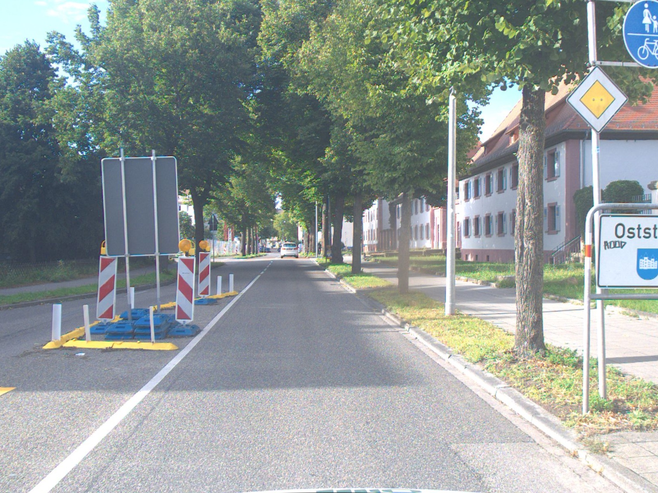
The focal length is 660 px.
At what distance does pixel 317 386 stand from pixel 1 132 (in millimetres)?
34153

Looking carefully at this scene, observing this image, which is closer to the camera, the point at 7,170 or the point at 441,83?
the point at 441,83

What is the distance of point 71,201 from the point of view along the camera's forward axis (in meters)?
36.4

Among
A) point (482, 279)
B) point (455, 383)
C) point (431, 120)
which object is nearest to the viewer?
point (455, 383)

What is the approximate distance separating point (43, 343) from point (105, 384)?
356 centimetres

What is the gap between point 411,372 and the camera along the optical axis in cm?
805

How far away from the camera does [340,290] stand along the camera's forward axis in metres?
21.5

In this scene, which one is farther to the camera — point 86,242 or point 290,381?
point 86,242

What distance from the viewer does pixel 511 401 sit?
6420 mm

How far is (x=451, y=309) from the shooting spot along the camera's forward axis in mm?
13198

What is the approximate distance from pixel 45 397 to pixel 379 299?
1121cm

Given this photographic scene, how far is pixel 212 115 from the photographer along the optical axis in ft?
95.4

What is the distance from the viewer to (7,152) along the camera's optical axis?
36.0m

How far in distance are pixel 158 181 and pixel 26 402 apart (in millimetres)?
5481

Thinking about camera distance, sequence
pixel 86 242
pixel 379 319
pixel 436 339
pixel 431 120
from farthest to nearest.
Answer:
pixel 86 242 → pixel 431 120 → pixel 379 319 → pixel 436 339

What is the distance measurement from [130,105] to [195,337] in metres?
16.6

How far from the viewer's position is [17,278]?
23.2 meters

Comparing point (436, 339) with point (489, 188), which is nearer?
point (436, 339)

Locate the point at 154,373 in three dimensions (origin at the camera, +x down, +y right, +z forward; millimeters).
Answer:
(1421, -2059, 7838)

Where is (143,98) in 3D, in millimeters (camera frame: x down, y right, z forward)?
(-6377, -8363, 29987)

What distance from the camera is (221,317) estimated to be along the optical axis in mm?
13612

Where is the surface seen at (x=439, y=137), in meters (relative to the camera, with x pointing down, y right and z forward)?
(-2.57, 2.73, 16.36)

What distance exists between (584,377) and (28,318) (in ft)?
36.8
